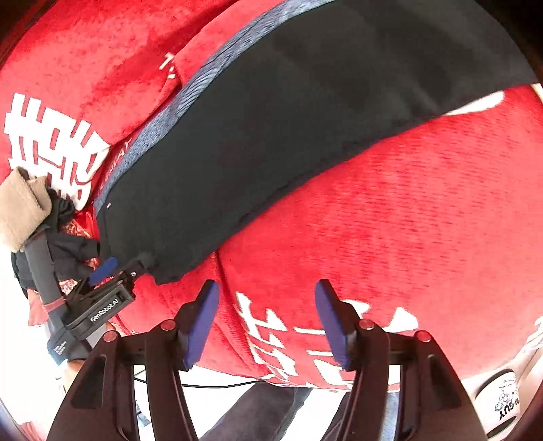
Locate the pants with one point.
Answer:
(272, 129)

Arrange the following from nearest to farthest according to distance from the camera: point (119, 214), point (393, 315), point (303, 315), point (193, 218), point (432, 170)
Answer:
point (432, 170) → point (393, 315) → point (303, 315) → point (193, 218) → point (119, 214)

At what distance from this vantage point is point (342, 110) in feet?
0.344

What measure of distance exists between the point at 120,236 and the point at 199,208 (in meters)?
0.249

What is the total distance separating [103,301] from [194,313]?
16.2 cm

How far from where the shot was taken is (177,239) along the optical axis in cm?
21.9

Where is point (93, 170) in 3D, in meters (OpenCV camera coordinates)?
(-0.374, -0.132, 0.322)

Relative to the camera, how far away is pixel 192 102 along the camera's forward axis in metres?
0.184

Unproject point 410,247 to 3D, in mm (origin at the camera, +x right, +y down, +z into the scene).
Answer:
(80, 9, 97)

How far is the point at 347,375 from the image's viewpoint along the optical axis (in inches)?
5.60

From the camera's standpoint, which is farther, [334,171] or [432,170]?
[334,171]

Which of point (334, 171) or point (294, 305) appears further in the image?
point (294, 305)

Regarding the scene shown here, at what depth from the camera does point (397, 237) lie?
10.1 centimetres

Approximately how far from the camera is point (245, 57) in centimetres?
13.8

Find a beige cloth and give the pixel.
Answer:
(20,207)

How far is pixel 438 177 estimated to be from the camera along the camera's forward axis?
0.268 ft

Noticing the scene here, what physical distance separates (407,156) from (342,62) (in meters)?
0.075

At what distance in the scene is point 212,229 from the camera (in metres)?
0.185

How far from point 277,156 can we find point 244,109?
54 mm
